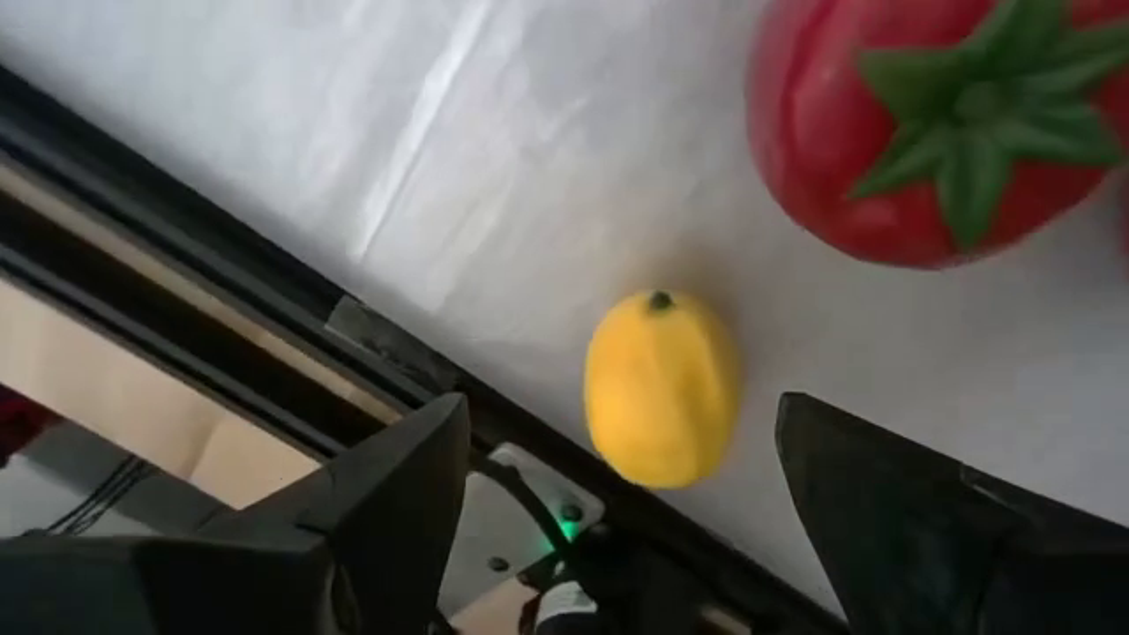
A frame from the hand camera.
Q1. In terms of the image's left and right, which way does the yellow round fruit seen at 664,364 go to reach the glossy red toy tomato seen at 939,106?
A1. right

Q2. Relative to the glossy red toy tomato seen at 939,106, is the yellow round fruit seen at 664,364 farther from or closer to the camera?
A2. farther

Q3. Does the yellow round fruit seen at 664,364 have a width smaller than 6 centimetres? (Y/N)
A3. Y

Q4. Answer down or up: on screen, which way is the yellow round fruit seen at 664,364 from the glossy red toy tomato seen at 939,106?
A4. down

